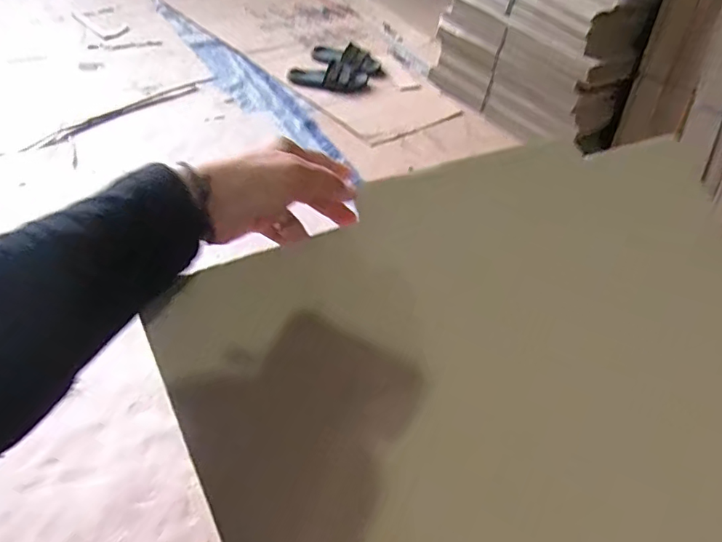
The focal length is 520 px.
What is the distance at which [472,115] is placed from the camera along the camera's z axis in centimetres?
166.0

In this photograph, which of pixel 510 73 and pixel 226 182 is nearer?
pixel 226 182

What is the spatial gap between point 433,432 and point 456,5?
58.03 inches

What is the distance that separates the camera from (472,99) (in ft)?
5.522

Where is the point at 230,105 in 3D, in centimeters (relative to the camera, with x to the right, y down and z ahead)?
(-38.7, -49.1, 158.0)

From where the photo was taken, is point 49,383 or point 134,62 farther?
point 134,62

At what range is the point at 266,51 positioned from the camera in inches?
75.21

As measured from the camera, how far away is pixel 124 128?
1.453 m

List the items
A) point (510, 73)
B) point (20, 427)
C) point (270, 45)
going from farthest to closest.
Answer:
point (270, 45)
point (510, 73)
point (20, 427)

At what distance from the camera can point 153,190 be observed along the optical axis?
0.313 meters

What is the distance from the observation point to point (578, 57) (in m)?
1.327

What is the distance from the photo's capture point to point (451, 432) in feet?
1.732

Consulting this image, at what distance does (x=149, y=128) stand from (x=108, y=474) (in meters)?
0.982

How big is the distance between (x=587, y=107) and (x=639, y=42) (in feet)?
0.620

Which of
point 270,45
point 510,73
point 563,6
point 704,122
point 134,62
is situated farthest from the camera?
point 270,45

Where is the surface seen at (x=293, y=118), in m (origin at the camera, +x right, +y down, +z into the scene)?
(-0.199, -0.450, 1.562)

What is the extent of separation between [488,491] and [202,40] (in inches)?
72.26

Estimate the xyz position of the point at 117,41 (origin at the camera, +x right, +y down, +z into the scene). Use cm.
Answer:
(-82.8, -78.2, 182.4)

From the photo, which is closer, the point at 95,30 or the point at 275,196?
the point at 275,196

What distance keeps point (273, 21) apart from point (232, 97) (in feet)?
2.243

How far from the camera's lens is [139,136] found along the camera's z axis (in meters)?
1.450

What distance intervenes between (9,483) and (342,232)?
70.7 centimetres

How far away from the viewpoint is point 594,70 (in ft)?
4.314
